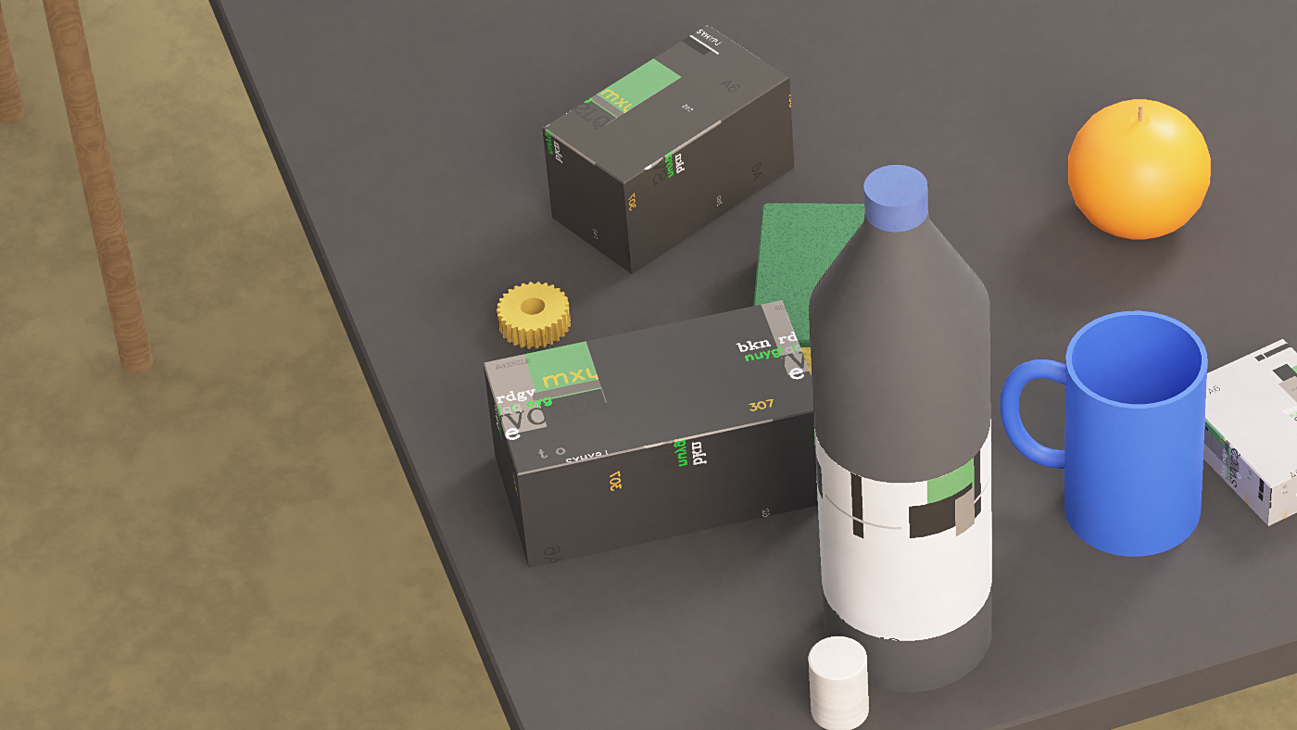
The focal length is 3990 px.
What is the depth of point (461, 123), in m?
2.417
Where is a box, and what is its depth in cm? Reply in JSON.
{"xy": [669, 148], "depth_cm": 227.9}
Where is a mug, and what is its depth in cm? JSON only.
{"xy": [1125, 431], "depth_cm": 206.1}
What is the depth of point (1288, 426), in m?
2.144
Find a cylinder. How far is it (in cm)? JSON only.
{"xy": [838, 683], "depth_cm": 202.2}
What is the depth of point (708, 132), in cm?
229.1
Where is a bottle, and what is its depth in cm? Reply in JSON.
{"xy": [903, 443], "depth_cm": 193.9}
